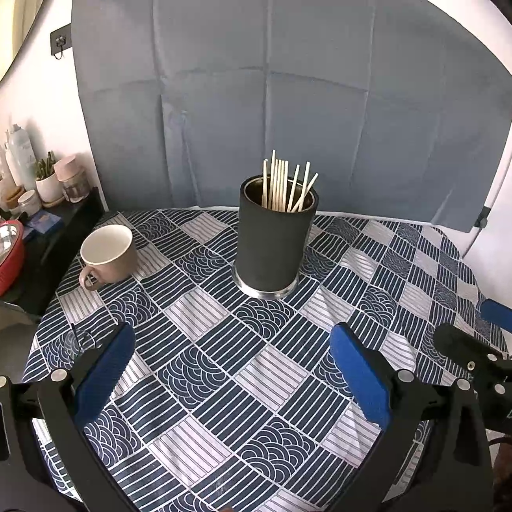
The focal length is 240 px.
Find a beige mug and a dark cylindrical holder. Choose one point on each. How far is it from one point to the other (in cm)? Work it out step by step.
Beige mug: pixel (108, 251), depth ≈ 40.1 cm
Dark cylindrical holder: pixel (272, 239), depth ≈ 30.8 cm
Offset across the image ≈ 27.6 cm
Depth offset = 40.1 − 30.8 = 9.3 cm
Straight-line distance = √(offset across the image² + depth offset²) = √(27.6² + 9.3²) = 29.1 cm
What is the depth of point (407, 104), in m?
0.331
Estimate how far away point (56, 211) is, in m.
0.447
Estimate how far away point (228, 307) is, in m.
0.374
